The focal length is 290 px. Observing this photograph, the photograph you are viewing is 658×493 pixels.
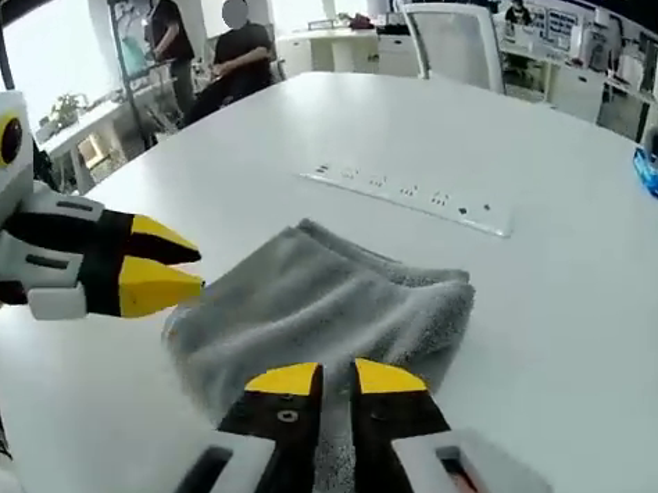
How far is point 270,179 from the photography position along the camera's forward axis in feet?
1.324

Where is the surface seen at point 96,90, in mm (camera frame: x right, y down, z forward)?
(-2719, -1769, 2243)

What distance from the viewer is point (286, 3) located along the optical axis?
3.897 meters

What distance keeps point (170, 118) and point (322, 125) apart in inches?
84.56

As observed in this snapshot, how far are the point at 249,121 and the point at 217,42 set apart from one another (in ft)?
6.544

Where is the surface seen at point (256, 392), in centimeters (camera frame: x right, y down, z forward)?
(-2.2, 4.6, 8.1)

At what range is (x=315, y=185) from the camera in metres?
0.379

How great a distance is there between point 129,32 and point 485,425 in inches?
83.99

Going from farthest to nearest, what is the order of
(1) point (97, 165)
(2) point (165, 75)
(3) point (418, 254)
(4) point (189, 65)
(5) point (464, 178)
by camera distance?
(1) point (97, 165) > (4) point (189, 65) > (2) point (165, 75) > (5) point (464, 178) > (3) point (418, 254)

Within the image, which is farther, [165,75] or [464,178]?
[165,75]

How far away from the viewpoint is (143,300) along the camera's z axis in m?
0.126

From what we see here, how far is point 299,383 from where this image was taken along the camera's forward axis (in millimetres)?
89

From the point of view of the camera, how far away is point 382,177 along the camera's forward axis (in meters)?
0.376

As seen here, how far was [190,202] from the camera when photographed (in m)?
0.390

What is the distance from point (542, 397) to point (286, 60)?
11.640 feet

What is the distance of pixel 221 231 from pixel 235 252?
4.6cm

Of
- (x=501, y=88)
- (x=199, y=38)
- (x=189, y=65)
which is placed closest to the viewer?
(x=501, y=88)

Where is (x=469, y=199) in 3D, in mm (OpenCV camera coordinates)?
(172, -56, 326)

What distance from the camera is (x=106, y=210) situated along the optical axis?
0.135 m

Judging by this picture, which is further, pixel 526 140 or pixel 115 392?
pixel 526 140

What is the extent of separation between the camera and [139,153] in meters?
2.323

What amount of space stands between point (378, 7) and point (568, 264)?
700.9 cm

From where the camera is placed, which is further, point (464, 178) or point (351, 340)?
point (464, 178)
